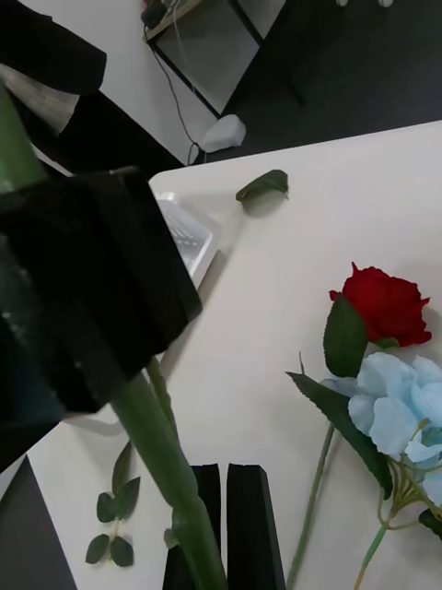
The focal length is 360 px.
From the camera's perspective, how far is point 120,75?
205.2 centimetres

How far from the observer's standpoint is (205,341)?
0.53m

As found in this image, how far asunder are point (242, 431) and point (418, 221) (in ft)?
0.99

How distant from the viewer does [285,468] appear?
14.24 inches

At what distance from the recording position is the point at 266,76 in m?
2.35

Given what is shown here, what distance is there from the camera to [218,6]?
2.27 m

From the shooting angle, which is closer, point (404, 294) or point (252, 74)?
point (404, 294)

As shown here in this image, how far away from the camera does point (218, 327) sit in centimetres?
52.4

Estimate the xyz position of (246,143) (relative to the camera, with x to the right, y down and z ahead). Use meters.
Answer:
(0.180, -0.921, 2.174)

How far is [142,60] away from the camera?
2091mm

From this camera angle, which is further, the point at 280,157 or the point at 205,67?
the point at 205,67

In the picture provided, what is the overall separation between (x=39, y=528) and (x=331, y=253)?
231.2 cm

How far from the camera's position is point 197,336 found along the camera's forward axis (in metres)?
0.55

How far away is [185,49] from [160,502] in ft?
8.31

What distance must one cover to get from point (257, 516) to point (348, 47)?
2.35m

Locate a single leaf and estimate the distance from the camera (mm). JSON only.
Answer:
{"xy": [262, 185], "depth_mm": 561}

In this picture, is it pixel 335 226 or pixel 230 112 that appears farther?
pixel 230 112

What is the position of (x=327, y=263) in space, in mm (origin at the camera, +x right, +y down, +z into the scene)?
(135, -40, 440)
